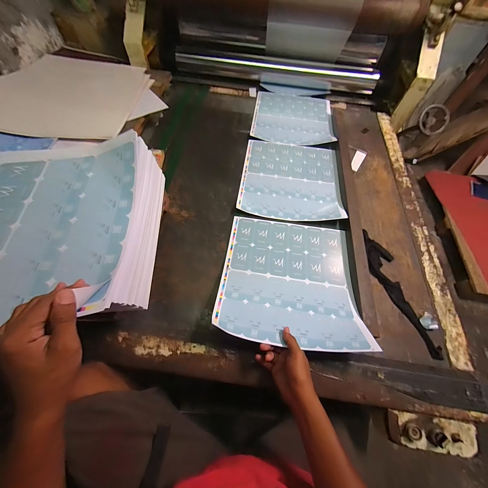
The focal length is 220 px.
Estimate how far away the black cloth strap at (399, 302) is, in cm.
60.9
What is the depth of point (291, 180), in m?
0.795
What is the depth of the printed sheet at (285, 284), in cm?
58.8
